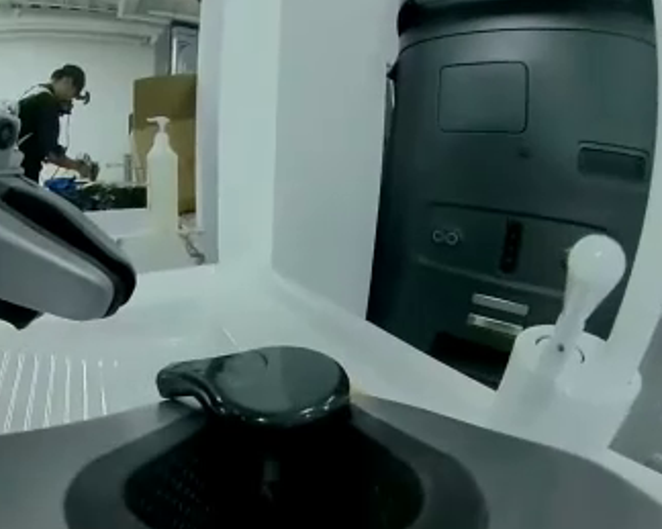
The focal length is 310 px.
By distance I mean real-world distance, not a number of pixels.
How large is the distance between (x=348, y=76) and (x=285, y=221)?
274mm

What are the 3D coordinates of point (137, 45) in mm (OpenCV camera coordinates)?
(-2201, -2584, 2678)

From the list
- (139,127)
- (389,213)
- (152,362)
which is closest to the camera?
(152,362)

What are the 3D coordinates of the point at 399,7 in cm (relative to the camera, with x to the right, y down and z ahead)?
(15.6, -50.8, 50.6)

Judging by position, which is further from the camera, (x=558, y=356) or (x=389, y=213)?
(x=389, y=213)

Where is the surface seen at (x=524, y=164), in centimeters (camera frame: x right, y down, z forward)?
(32.8, -16.1, 47.4)

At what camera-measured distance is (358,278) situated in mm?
629

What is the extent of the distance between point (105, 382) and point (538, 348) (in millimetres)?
362

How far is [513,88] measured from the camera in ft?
1.482

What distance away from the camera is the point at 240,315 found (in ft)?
1.161

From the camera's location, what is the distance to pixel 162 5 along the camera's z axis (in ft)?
7.642

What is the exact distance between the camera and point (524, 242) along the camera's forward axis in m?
0.500

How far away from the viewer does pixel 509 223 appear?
1.664ft

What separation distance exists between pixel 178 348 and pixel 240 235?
249 millimetres

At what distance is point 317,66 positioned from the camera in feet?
1.405

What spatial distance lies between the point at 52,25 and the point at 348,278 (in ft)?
14.734

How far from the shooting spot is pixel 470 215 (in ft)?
1.774

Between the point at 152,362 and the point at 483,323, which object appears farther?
the point at 483,323

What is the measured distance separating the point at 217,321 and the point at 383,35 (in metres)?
0.583

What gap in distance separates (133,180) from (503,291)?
164.8cm

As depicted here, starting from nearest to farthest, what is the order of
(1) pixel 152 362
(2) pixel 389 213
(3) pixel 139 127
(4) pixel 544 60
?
(1) pixel 152 362
(4) pixel 544 60
(2) pixel 389 213
(3) pixel 139 127

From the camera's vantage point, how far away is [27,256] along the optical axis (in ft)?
0.282
